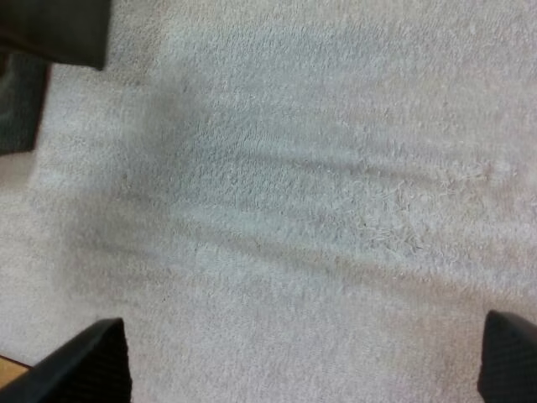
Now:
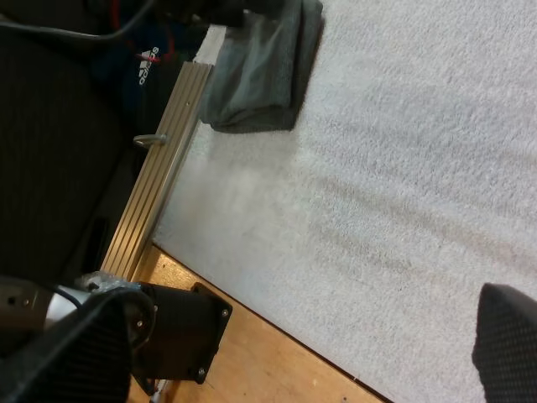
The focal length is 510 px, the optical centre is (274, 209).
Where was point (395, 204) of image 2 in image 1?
[149, 215]
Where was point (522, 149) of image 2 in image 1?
[253, 148]
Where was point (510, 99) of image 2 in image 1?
[238, 103]
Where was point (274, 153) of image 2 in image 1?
[16, 178]
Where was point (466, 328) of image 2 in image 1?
[227, 323]
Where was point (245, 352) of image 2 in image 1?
out of view
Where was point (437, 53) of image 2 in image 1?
[170, 64]
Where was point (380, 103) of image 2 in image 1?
[123, 116]
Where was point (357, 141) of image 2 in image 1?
[104, 156]
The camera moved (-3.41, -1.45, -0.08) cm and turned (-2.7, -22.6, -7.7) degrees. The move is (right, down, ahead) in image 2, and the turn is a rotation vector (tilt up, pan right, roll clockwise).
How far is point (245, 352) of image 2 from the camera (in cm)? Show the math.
In image 1: out of view, so can't triangulate
Estimated depth ≈ 53.7 cm
